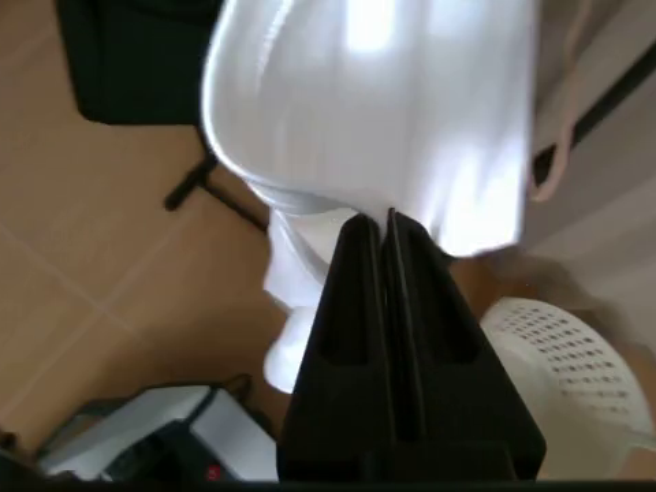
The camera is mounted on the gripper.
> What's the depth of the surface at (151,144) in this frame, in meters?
1.45 m.
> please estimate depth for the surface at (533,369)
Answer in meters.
1.22 m.
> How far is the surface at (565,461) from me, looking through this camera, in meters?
1.01 m.
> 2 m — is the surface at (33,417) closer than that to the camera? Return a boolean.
True
